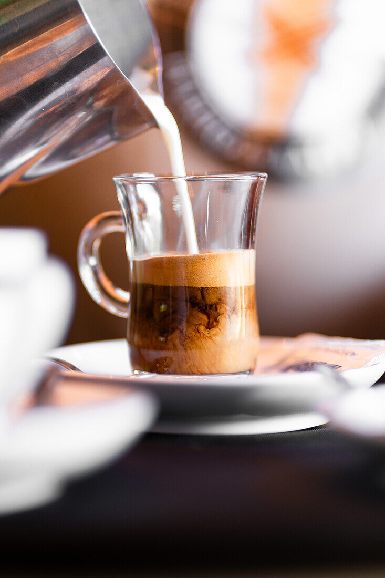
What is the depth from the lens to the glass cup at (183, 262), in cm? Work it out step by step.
Edges: (170, 176), (170, 374)
Actual span parallel to the image plane ≈ 8.0 cm
Apparent span = 374 - 176 = 198 px
Focal length ≈ 1230 px
Depth = focal length × actual span / apparent span = 1230 × 8.0 / 198 = 49.7 cm
